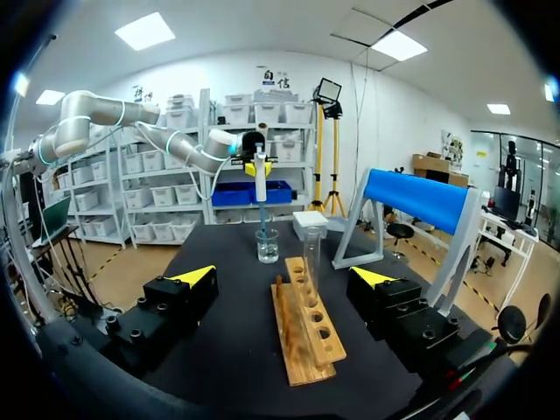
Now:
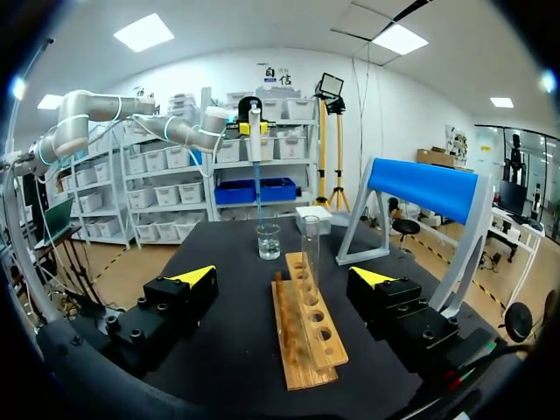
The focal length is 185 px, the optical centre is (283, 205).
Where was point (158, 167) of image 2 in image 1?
[155, 167]
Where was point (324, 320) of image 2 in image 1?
[323, 320]
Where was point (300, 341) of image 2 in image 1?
[300, 340]
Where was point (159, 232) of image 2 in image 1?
[155, 232]
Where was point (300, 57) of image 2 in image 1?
[299, 60]
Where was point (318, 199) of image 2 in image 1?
[313, 203]
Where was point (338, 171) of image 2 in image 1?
[333, 175]
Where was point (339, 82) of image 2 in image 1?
[337, 87]
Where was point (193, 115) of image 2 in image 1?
[191, 116]
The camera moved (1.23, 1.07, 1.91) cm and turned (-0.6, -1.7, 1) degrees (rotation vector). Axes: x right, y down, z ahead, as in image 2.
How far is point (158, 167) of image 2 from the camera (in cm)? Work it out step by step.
Match in image 1: (155, 167)
Lens distortion: too large to triangulate
Depth by eye ≈ 169.0 cm
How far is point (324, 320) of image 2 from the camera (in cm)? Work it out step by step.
Match in image 1: (323, 320)
Lens distortion: too large to triangulate
Depth by eye ≈ 19.1 cm
